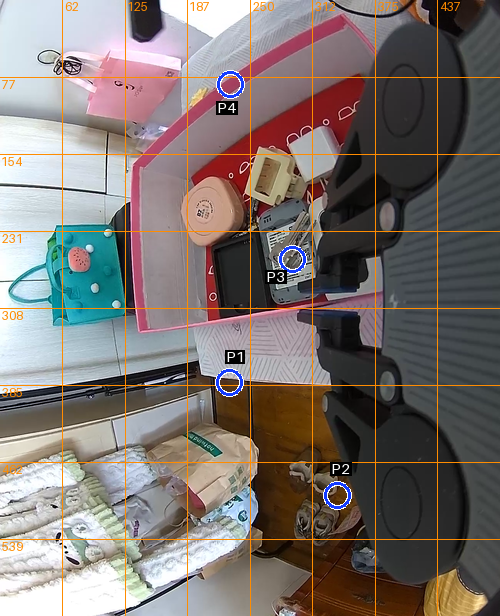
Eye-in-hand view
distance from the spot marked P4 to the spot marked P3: 17.3 centimeters
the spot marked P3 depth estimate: 26.1 centimeters
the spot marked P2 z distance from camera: 89.4 centimeters
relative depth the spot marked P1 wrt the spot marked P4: 107.3 centimeters
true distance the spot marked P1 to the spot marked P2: 70.0 centimeters
